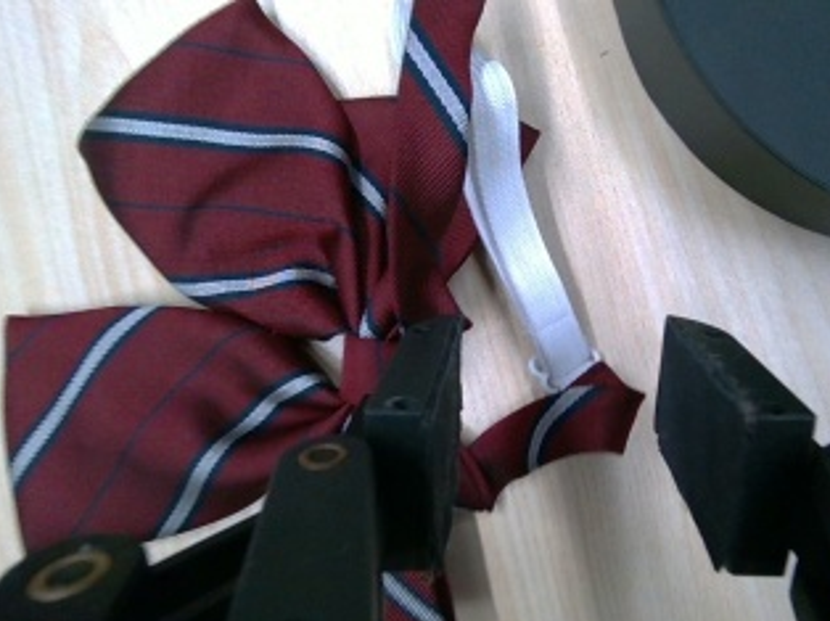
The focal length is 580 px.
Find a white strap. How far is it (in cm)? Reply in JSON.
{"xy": [564, 360], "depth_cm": 13.3}
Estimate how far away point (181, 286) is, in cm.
13.8
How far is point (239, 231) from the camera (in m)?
0.136
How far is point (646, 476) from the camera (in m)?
0.145
